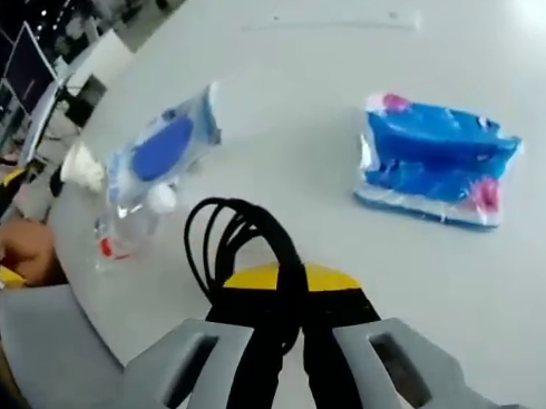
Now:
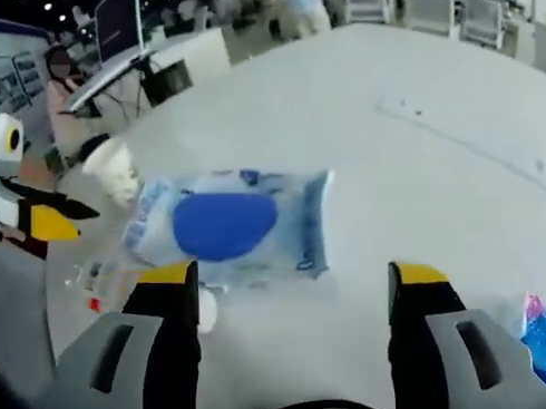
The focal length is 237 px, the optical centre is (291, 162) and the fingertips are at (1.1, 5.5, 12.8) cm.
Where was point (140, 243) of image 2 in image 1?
[119, 197]
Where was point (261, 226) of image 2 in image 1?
[184, 136]
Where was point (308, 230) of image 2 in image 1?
[208, 120]
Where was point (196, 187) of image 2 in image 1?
[139, 141]
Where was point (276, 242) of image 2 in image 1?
[195, 138]
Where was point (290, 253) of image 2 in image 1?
[204, 139]
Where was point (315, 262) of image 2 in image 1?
[215, 132]
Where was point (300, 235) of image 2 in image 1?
[205, 126]
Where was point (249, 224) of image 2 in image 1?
[177, 140]
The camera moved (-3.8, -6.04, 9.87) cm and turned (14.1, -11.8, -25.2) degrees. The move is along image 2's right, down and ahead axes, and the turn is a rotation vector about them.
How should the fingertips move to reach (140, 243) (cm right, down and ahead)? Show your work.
Match in image 1: (119, 197)
Lens distortion: too large to triangulate
Estimated depth ≈ 19.5 cm
Right of the camera ≈ -15.3 cm
Down from the camera ≈ 8.3 cm
Offset = (right, down, depth) - fingertips = (-15.3, 8.3, 19.5) - (1.1, 5.5, 12.8) = (-16.4, 2.8, 6.7) cm
Would the fingertips close on that exact spot? no
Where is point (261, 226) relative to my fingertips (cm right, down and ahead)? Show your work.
Match in image 1: (184, 136)
Lens distortion: too large to triangulate
Estimated depth ≈ 19.5 cm
Right of the camera ≈ -2.6 cm
Down from the camera ≈ 5.5 cm
Offset = (right, down, depth) - fingertips = (-2.6, 5.5, 19.5) - (1.1, 5.5, 12.8) = (-3.7, 0.0, 6.7) cm
Would the fingertips close on that exact spot? no
